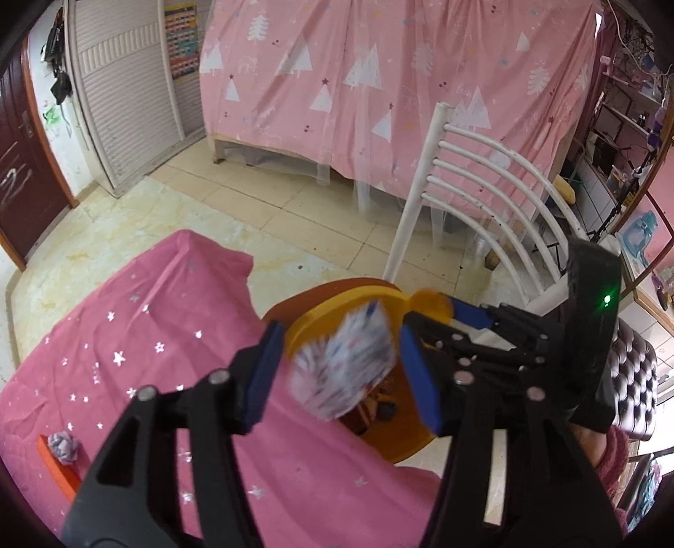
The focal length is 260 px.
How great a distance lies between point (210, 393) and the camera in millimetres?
66

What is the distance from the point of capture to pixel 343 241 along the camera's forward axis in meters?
1.29

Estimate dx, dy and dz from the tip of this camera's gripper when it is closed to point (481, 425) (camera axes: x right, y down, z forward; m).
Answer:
(0.038, 0.008, -0.078)

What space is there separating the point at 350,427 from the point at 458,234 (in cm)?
116.2

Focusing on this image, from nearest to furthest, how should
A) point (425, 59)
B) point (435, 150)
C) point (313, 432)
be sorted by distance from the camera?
point (313, 432) → point (435, 150) → point (425, 59)

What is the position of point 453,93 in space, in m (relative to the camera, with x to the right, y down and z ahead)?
(0.506, -0.773, 0.892)

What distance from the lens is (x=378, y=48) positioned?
82.7cm

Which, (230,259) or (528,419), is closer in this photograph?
(528,419)

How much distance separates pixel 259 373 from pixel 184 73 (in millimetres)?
2444

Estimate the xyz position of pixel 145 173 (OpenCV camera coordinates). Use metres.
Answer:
(-1.580, -0.749, 1.559)

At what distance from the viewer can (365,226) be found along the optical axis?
136.5 centimetres

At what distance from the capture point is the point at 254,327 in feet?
0.70

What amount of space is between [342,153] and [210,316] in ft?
3.78

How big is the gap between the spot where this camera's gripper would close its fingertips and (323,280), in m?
1.03

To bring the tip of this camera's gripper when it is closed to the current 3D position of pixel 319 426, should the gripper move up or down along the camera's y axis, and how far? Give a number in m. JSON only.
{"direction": "down", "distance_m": 0.082}

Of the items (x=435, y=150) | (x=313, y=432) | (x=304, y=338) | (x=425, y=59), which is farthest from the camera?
(x=425, y=59)

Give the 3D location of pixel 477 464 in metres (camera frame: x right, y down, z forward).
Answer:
(0.032, 0.046, 0.041)

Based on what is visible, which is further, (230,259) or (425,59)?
(425,59)

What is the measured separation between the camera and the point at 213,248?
0.991ft

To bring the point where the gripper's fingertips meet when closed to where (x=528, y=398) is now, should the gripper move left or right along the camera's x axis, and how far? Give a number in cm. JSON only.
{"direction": "right", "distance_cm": 5.9}

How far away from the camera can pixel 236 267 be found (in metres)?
0.35

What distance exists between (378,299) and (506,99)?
106.1 centimetres

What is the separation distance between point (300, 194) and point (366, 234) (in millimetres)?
471

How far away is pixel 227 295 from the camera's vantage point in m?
0.23

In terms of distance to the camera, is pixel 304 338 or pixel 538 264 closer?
pixel 304 338

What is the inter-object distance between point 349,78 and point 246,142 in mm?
754

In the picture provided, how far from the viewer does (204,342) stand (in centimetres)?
19.1
